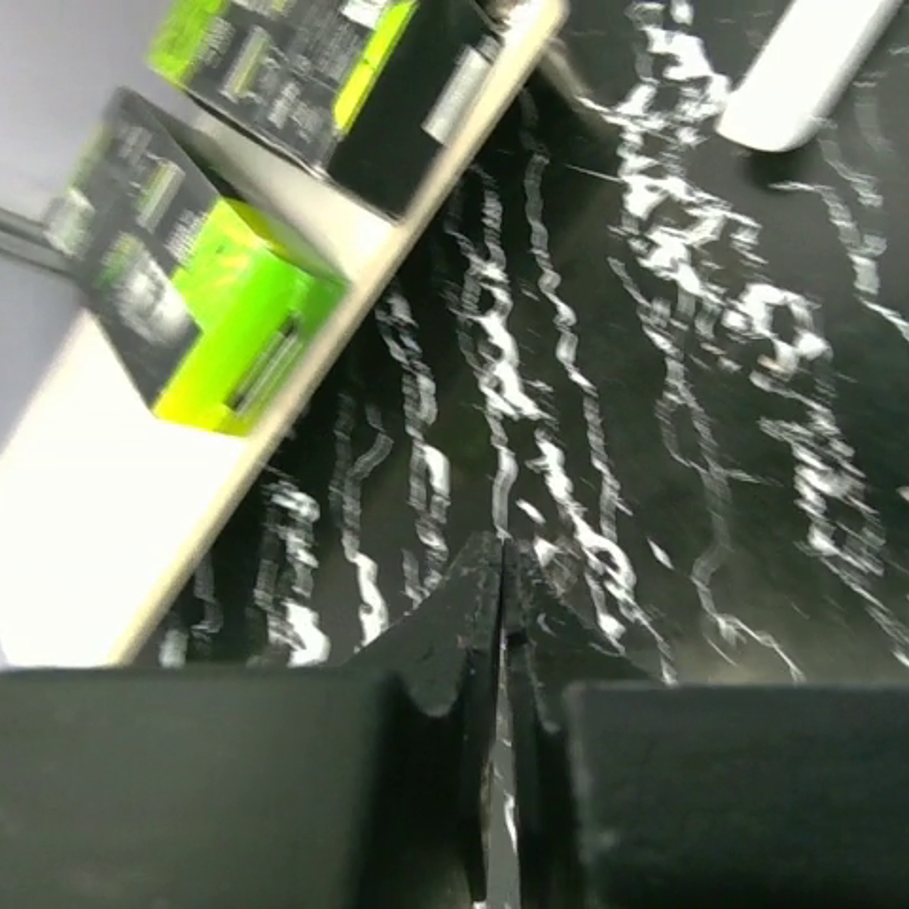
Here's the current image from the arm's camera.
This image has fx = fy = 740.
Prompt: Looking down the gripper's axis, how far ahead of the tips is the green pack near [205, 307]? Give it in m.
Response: 0.182 m.

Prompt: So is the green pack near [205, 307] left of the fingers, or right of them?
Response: Left.

